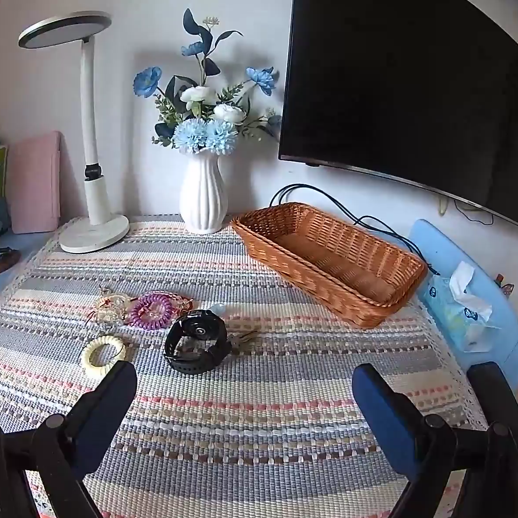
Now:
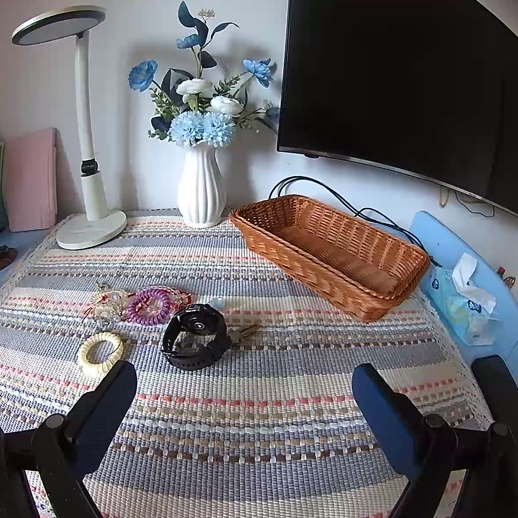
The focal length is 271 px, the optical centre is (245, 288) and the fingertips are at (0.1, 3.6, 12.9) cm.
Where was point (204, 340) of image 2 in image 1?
[205, 345]
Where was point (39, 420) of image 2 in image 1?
[41, 420]
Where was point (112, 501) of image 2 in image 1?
[114, 499]
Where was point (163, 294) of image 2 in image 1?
[166, 300]
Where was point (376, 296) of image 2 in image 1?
[373, 304]
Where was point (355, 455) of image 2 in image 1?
[351, 458]
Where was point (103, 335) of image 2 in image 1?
[106, 338]
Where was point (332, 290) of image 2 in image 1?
[331, 298]
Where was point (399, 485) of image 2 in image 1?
[397, 486]
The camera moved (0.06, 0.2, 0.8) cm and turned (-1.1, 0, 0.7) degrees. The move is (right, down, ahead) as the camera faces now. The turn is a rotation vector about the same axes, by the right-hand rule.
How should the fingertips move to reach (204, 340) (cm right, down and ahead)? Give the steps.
Match in image 1: (205, 345)
Lens distortion: small
Corrected for the turn = (205, 345) rotated by (1.1, 0, -0.7) degrees = (206, 340)
Disparity in x = 206 - 204 = 2 px, too small to triangulate
Depth by eye ≈ 29.2 cm
Right of the camera = (x - centre x) * depth / focal length = (204 - 245) * 29.2 / 271 = -4.4 cm
Down from the camera = (y - centre y) * depth / focal length = (340 - 288) * 29.2 / 271 = 5.6 cm
From the fingertips = (right, down, depth) - fingertips = (-4.4, 5.6, 29.2) - (0.1, 3.6, 12.9) = (-4.5, 2.0, 16.3) cm
Between the fingers? no
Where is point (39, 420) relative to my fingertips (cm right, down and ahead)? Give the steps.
Match in image 1: (41, 420)
Lens distortion: too large to triangulate
Depth by eye ≈ 18.6 cm
Right of the camera ≈ -20.6 cm
Down from the camera ≈ 13.1 cm
From the fingertips = (right, down, depth) - fingertips = (-20.6, 13.1, 18.6) - (0.1, 3.6, 12.9) = (-20.7, 9.5, 5.7) cm
Between the fingers? no
